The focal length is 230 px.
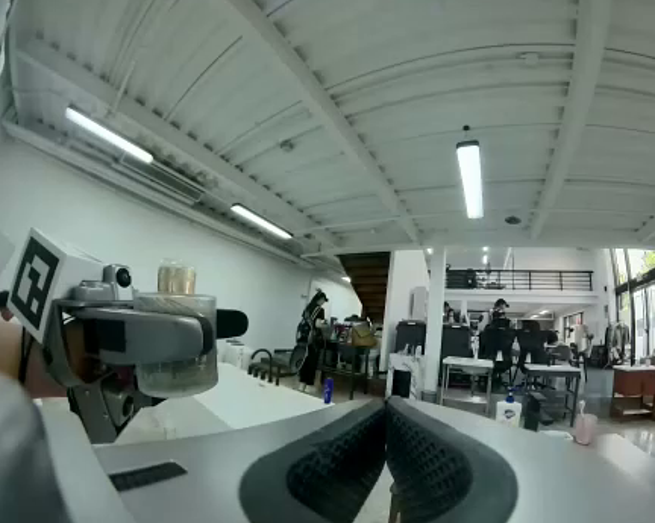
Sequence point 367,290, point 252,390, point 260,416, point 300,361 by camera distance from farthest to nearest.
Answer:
1. point 367,290
2. point 300,361
3. point 252,390
4. point 260,416

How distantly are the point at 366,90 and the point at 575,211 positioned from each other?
125.01 inches

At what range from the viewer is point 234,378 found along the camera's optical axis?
2.07m

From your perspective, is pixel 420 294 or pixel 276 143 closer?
pixel 276 143

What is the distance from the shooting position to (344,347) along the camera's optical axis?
414.4 centimetres

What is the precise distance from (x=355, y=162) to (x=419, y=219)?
5.884 ft

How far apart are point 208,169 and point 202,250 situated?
2191mm

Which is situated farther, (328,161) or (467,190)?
(328,161)

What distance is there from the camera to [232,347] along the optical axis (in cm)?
453.0

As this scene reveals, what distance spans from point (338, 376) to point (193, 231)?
4.17 meters

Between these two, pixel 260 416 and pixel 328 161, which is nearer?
pixel 260 416

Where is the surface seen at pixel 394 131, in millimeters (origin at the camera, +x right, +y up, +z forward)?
(624, 1341, 2115)

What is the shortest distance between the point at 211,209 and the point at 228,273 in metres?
1.39

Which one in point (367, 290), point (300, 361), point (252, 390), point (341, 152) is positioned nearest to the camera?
point (252, 390)

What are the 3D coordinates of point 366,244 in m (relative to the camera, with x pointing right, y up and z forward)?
(0.778, 0.349, 4.661)

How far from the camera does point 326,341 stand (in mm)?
4340

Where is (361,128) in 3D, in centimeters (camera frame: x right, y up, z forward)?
(29.5, 137.4, 219.6)

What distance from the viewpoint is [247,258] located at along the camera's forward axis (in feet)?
18.01

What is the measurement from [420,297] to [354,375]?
243.4cm

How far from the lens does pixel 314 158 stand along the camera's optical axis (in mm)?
2817

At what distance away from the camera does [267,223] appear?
3957 millimetres

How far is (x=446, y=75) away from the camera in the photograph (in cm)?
138.4

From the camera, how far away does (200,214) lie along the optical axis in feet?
14.26
